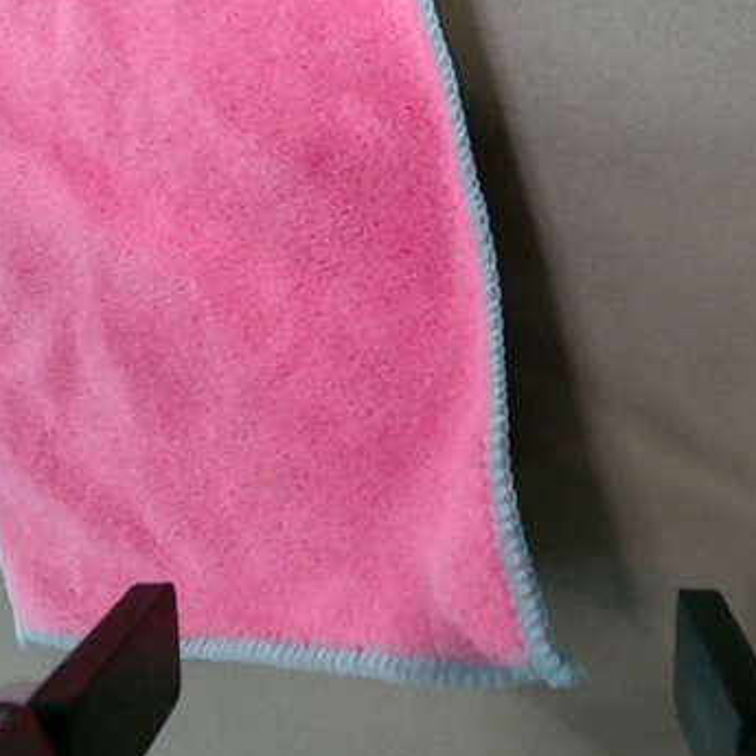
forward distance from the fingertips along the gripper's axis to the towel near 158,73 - 7 centimetres.
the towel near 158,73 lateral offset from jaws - 8 centimetres left.
